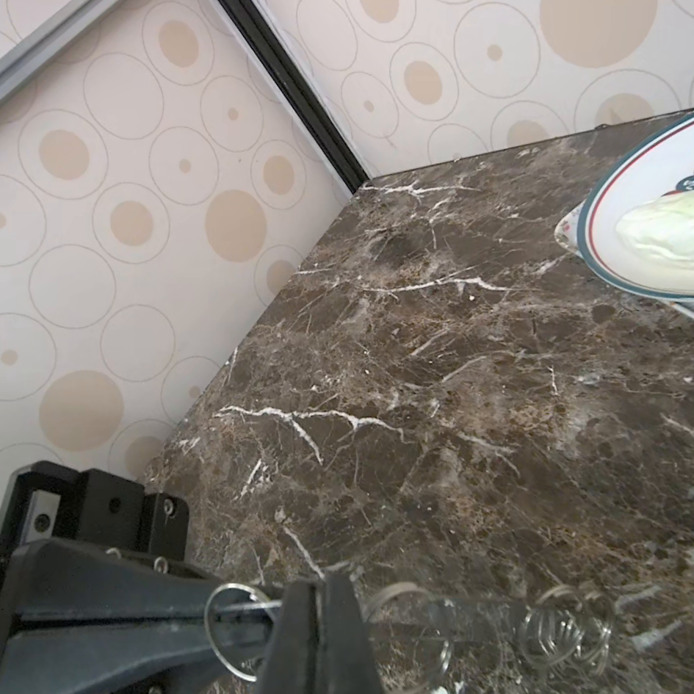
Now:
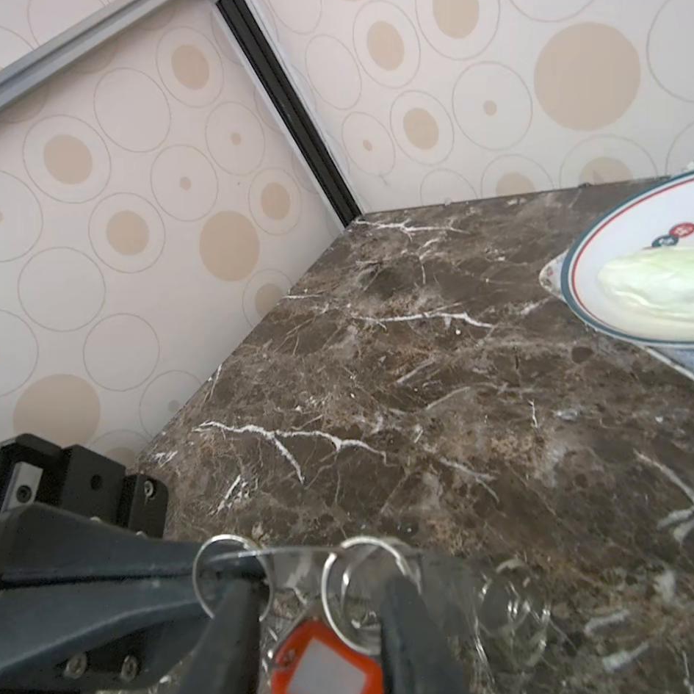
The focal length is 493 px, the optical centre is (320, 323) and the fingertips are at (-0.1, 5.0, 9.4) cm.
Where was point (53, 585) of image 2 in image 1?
[73, 627]
